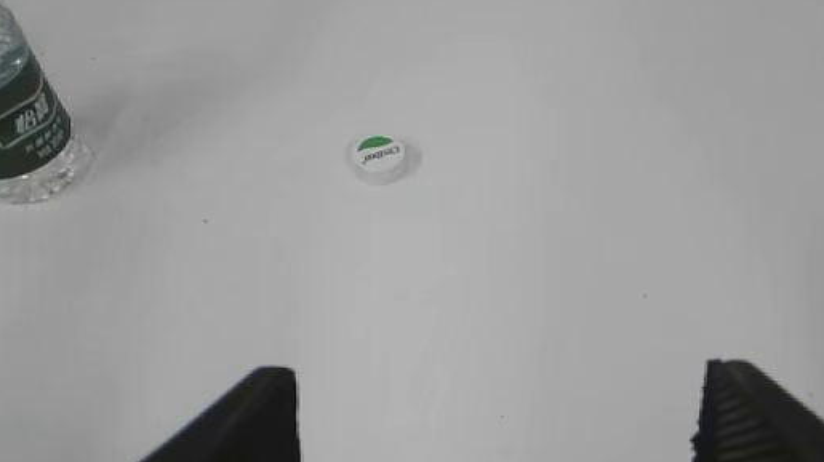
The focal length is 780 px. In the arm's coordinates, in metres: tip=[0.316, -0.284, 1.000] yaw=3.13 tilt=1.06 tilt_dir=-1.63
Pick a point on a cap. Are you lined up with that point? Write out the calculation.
Cap: pixel (380, 157)
Spot straight below the gripper: below the picture
Offset right in the picture ≈ -0.047 m
Offset up in the picture ≈ 0.262 m
Picture right, in the arm's axes = (cos(yaw), sin(yaw)) = (cos(3.13), sin(3.13)) = (-1.000, 0.012)
Picture up, in the arm's axes = (-sin(yaw), cos(yaw)) = (-0.012, -1.000)
Move = offset right * picture right + offset up * picture up = -0.047 * (-1.000, 0.012) + 0.262 * (-0.012, -1.000) = (0.044, -0.263) m
Goal = tip + move = (0.316, -0.284) + (0.044, -0.263) = (0.360, -0.547) m
Length of the move = sqrt(0.044^2 + (-0.263)^2) = 0.267 m
Lined up (within 0.02 m)? 0.267 >= 0.02, so no
